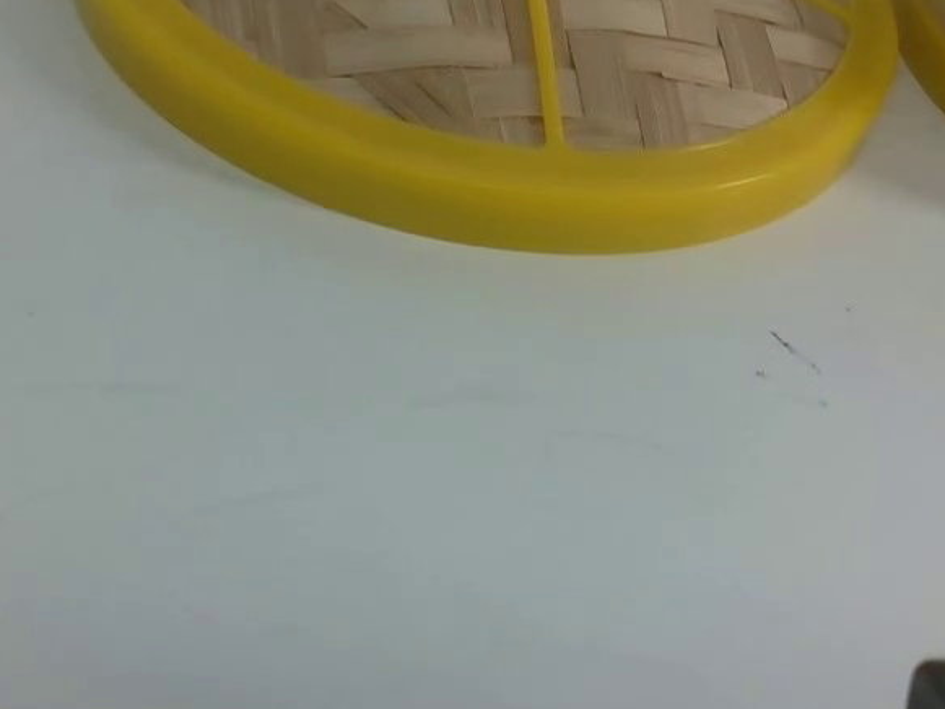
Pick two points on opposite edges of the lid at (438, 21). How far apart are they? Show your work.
True size ~ 21.7 cm
Endpoints: (87, 21), (890, 21)
Size in pixels = 890 - 87 = 803 px
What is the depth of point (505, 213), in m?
0.324
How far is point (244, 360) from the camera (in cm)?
29.1
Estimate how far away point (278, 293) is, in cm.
30.7
